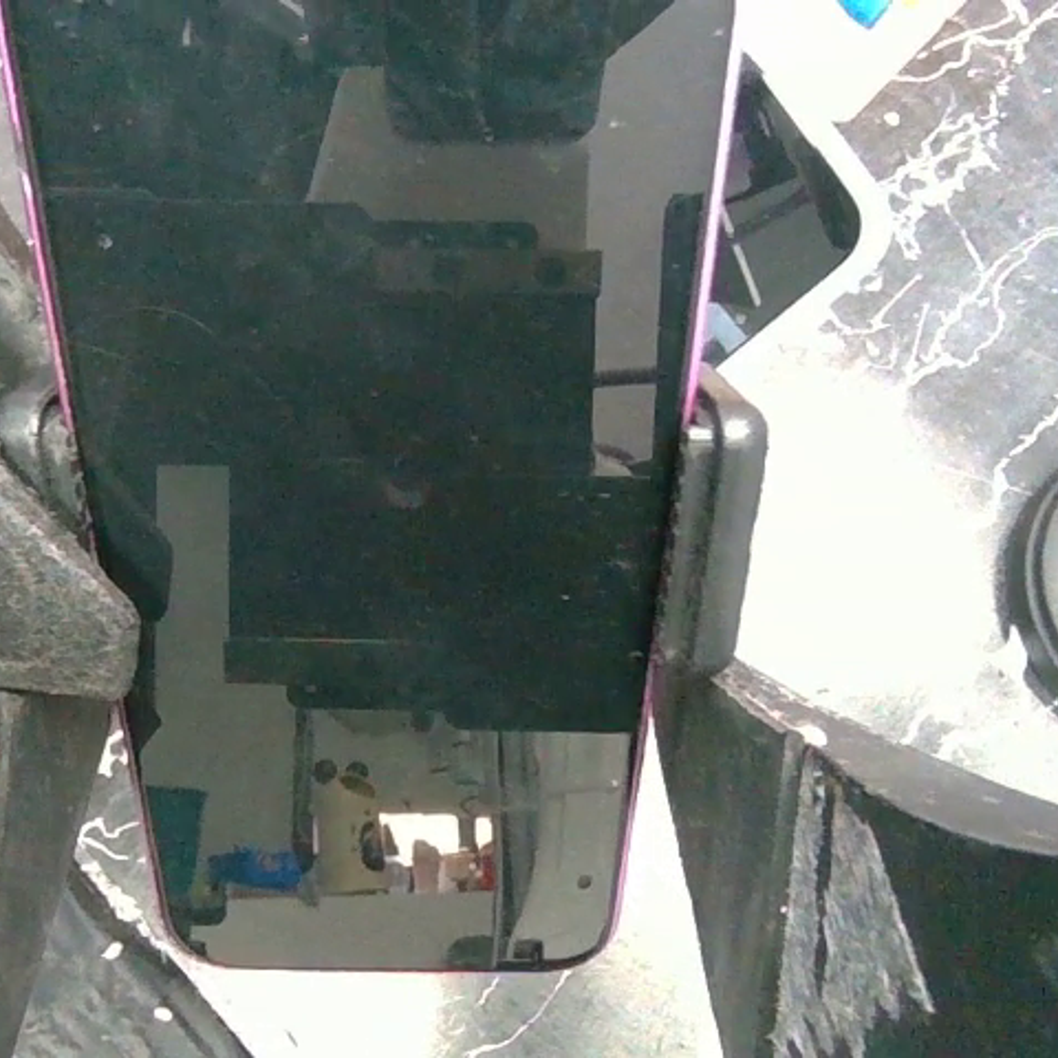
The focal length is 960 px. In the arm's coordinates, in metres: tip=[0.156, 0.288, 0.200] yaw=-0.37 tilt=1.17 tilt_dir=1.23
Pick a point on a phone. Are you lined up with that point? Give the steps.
Phone: at (369, 214)
Spot straight below the gripper: (376, 652)
Error right in the image ≈ 0.008 m
Error up in the image ≈ 0.030 m
Image right, in the arm's axes = (cos(yaw), sin(yaw)) = (cos(-0.37), sin(-0.37)) = (0.932, -0.362)
Image up, in the arm's axes = (-sin(yaw), cos(yaw)) = (0.362, 0.932)
Move = error right * image right + error up * image up = 0.008 * (0.932, -0.362) + 0.030 * (0.362, 0.932) = (0.018, 0.025) m
New position = tip + move = (0.156, 0.288) + (0.018, 0.025) = (0.174, 0.313) m
Length of the move = sqrt(0.018^2 + 0.025^2) = 0.031 m
Lined up (within 0.02 m)? 0.031 >= 0.02, so no
